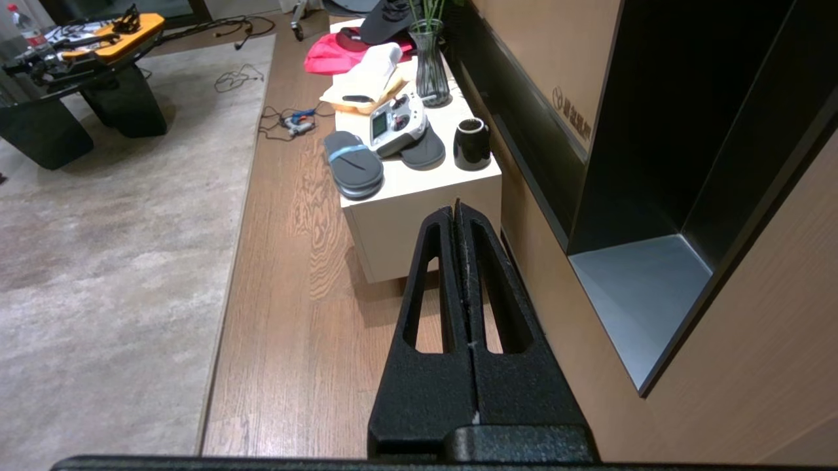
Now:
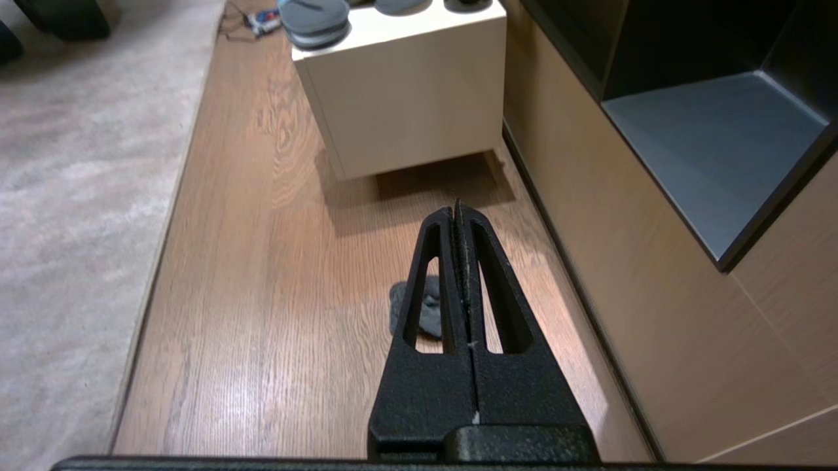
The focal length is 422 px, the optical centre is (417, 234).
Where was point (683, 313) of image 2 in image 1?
[624, 417]
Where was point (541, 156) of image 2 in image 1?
[530, 268]
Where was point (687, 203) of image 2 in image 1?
[622, 343]
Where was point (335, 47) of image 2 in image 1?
[373, 197]
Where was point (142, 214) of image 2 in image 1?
[202, 302]
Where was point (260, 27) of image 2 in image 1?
[295, 129]
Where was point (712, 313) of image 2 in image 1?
[638, 422]
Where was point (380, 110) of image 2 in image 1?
[404, 236]
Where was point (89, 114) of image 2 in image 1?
[152, 207]
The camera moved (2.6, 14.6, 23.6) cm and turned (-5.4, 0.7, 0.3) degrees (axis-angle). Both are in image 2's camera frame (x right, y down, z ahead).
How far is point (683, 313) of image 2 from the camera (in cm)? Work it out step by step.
Same point in image 1: (624, 417)
Lens distortion: small
With the camera's turn undone = (624, 417) rotated by (5.4, -0.7, -0.3) degrees = (611, 370)
Parallax in x = 611 - 683 = -72 px
Pixels from centre = 611 - 417 = 194 px
Depth = (focal length · move right - pixels from centre · move ahead) / parallax = (422 · 2.6 - 194 · 23.6) / (-72) = (1097.2 - 4578.4) / (-72) = -3481.2 / (-72) = 48.3 cm
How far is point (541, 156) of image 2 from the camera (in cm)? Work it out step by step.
Same point in image 1: (530, 268)
Lens distortion: small
With the camera's turn undone = (530, 268) rotated by (5.4, -0.7, -0.3) degrees = (524, 228)
Parallax in y = 228 - 156 = 72 px
Pixels from centre = 228 - 234 = -6 px
Depth = (focal length · move down - pixels from centre · move ahead) / parallax = (422 · 14.6 - (-6) · 23.6) / 72 = (6161.2 - (-141.6)) / 72 = 6302.8 / 72 = 87.5 cm
